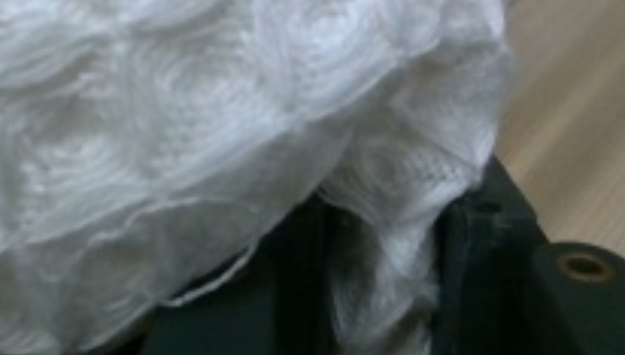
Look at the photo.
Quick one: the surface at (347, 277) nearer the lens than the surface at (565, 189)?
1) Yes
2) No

1

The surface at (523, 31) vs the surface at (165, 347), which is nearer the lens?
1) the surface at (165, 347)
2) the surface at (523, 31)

1

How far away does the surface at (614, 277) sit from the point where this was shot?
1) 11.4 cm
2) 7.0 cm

2

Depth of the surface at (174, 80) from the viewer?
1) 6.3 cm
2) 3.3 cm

1

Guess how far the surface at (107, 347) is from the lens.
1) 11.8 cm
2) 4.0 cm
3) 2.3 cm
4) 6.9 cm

4

